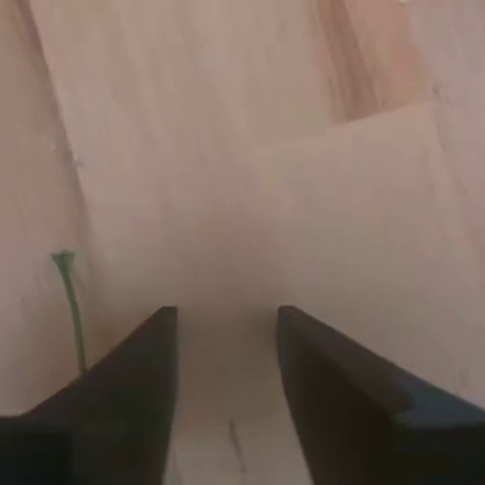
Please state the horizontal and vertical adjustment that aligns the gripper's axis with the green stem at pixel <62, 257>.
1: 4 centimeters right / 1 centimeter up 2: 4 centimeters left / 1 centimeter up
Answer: 2
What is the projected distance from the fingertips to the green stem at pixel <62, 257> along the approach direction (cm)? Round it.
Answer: 1 centimeter
